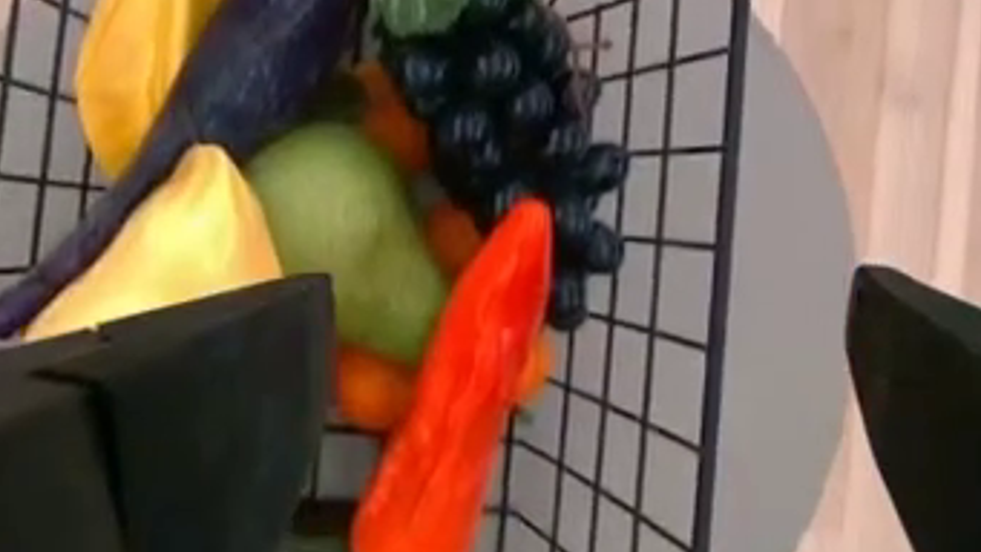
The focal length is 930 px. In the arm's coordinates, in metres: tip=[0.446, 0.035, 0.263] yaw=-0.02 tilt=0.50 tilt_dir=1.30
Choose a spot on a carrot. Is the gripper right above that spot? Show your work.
Carrot: at (421, 507)
Spot straight below the gripper: (421, 304)
Offset right in the image ≈ 0.001 m
Offset up in the image ≈ -0.066 m
Image right, in the arm's axes = (cos(yaw), sin(yaw)) = (cos(-0.02), sin(-0.02)) = (1.000, -0.020)
Image up, in the arm's axes = (-sin(yaw), cos(yaw)) = (0.020, 1.000)
Move = offset right × image right + offset up × image up = 0.001 × (1.000, -0.020) + (-0.066) × (0.020, 1.000) = (0.000, -0.066) m
Goal = tip + move = (0.446, 0.035) + (0.000, -0.066) = (0.446, -0.031) m
Distance to move = √(0.000² + (-0.066)²) = 0.066 m
Lined up (within 0.02 m)? 0.066 ≥ 0.02, so no
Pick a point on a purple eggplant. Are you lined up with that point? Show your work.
Purple eggplant: at (274, 44)
Spot straight below the gripper: (421, 304)
Offset right in the image ≈ -0.049 m
Offset up in the image ≈ 0.082 m
Image right, in the arm's axes = (cos(yaw), sin(yaw)) = (cos(-0.02), sin(-0.02)) = (1.000, -0.020)
Image up, in the arm's axes = (-sin(yaw), cos(yaw)) = (0.020, 1.000)
Move = offset right × image right + offset up × image up = -0.049 × (1.000, -0.020) + 0.082 × (0.020, 1.000) = (-0.047, 0.083) m
Goal = tip + move = (0.446, 0.035) + (-0.047, 0.083) = (0.399, 0.118) m
Distance to move = √((-0.047)² + 0.083²) = 0.095 m
Lined up (within 0.02 m)? 0.095 ≥ 0.02, so no
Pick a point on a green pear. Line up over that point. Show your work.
Green pear: at (332, 188)
Spot straight below the gripper: (421, 304)
Offset right in the image ≈ -0.030 m
Offset up in the image ≈ 0.036 m
Image right, in the arm's axes = (cos(yaw), sin(yaw)) = (cos(-0.02), sin(-0.02)) = (1.000, -0.020)
Image up, in the arm's axes = (-sin(yaw), cos(yaw)) = (0.020, 1.000)
Move = offset right × image right + offset up × image up = -0.030 × (1.000, -0.020) + 0.036 × (0.020, 1.000) = (-0.029, 0.037) m
Goal = tip + move = (0.446, 0.035) + (-0.029, 0.037) = (0.417, 0.072) m
Distance to move = √((-0.029)² + 0.037²) = 0.047 m
Already lined up (within 0.02 m)? 0.047 ≥ 0.02, so no
